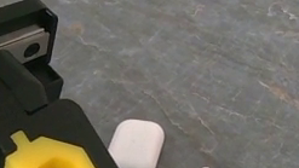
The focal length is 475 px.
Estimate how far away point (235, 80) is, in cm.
48.2
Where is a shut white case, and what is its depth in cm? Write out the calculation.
Location: (138, 149)
Edges: (110, 142), (159, 157)
Apparent size = √((159 - 110)² + (157 - 142)²) = 51 px
Real size ≈ 4.5 cm
Distance = focal length · real size / apparent size = 475 · 4.5 / 51 = 41.9 cm
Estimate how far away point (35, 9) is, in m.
0.143
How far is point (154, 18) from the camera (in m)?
0.547
